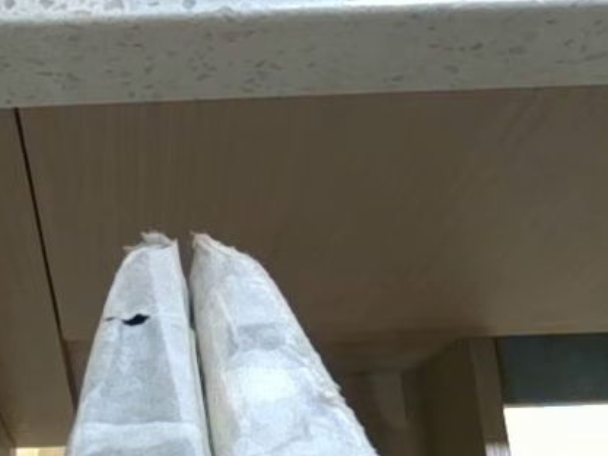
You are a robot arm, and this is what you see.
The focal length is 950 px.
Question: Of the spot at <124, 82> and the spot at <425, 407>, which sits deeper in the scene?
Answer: spot at <425, 407>

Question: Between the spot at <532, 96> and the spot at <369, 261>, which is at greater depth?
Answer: spot at <369, 261>

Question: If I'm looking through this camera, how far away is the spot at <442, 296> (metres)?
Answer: 0.548

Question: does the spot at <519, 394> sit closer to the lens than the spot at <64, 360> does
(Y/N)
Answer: N

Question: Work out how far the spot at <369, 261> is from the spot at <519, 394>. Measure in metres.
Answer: 0.443

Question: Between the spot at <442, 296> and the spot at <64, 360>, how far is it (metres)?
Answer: 0.236

